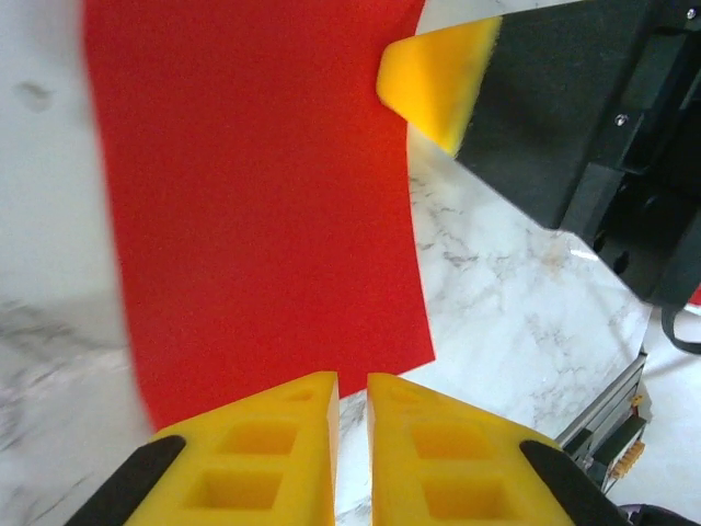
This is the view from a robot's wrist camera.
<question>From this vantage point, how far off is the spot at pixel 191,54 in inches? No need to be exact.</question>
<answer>4 inches</answer>
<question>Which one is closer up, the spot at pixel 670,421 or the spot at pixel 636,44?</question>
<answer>the spot at pixel 636,44</answer>
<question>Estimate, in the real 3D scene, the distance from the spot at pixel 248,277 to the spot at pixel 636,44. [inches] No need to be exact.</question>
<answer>5 inches</answer>
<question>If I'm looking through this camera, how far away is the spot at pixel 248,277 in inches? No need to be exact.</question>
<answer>5 inches</answer>
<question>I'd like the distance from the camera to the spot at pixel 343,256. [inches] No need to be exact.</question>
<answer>6 inches</answer>
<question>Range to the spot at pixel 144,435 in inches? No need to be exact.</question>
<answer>5 inches</answer>
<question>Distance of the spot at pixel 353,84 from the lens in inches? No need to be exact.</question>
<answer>5 inches</answer>
